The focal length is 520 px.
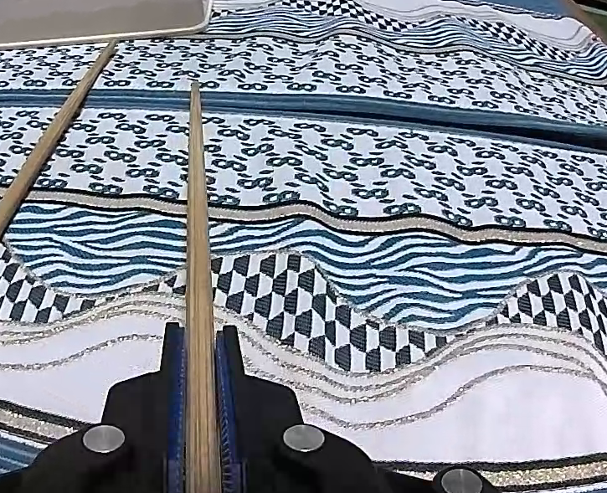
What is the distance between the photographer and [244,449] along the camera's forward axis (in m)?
0.079

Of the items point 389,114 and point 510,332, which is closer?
point 510,332

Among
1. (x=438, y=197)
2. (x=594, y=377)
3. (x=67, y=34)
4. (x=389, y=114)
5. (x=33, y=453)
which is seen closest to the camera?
(x=33, y=453)

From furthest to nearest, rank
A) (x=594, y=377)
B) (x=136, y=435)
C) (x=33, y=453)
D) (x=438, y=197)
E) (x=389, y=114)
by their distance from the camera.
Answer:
(x=389, y=114) → (x=438, y=197) → (x=594, y=377) → (x=33, y=453) → (x=136, y=435)

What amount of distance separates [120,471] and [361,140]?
0.639 feet

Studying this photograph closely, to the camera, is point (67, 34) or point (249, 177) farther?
point (67, 34)

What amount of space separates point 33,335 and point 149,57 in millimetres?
181

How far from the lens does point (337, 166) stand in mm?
225

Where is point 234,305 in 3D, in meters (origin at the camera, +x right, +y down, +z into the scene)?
(-0.023, 0.020, 0.175)

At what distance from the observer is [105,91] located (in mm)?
245

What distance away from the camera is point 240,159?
0.223m

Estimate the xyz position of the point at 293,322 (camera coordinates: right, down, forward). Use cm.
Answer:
(-0.3, 2.5, 17.2)

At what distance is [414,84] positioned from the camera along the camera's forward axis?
10.36 inches

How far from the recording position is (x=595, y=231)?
21.2 centimetres

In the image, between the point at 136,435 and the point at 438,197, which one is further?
the point at 438,197

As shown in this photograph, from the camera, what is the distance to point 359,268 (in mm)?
190

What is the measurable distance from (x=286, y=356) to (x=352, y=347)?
0.072 feet

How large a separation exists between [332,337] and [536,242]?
0.329ft

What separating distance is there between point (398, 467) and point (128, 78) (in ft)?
0.748

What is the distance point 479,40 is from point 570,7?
16.7 centimetres

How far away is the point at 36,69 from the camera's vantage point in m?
0.258

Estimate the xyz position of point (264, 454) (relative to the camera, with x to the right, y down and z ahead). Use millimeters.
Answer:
(-5, 34, 79)

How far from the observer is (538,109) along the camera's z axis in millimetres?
262
